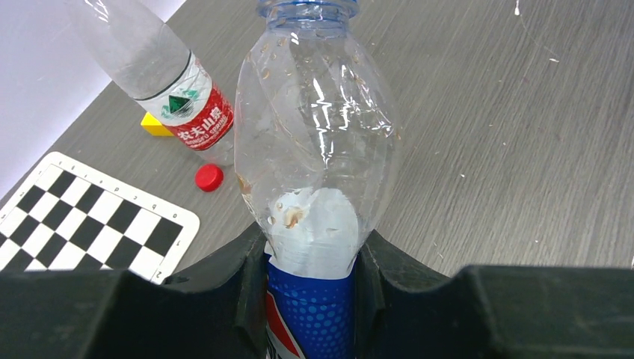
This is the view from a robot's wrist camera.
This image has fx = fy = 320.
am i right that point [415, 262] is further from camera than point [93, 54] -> no
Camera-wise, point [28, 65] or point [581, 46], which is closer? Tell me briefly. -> Point [581, 46], it seems.
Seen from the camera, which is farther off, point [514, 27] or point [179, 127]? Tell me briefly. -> Looks like point [514, 27].
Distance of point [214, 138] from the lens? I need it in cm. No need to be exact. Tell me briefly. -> That's 33 cm.
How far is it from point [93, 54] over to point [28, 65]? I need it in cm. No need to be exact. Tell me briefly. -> roughly 35 cm
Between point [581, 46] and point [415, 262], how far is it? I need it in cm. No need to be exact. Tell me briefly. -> It's about 37 cm.
